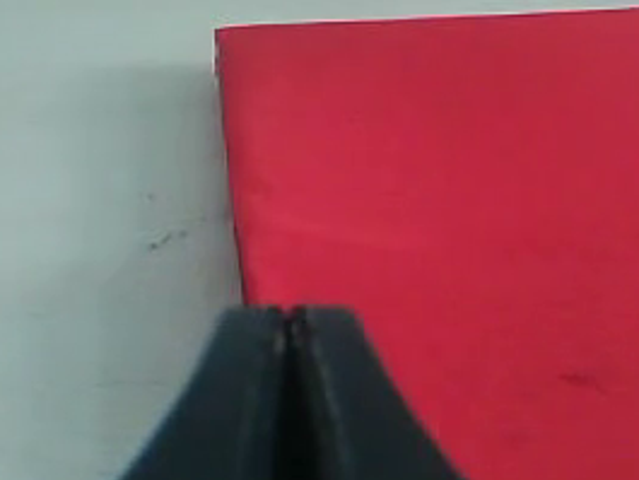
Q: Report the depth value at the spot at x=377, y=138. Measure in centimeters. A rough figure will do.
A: 40 cm
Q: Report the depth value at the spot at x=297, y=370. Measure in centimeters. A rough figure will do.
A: 10 cm
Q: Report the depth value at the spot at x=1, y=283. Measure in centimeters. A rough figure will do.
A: 37 cm
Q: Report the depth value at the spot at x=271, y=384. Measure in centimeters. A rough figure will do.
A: 10 cm
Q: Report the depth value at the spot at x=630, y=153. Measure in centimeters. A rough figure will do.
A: 40 cm
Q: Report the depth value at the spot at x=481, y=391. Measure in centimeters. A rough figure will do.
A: 33 cm
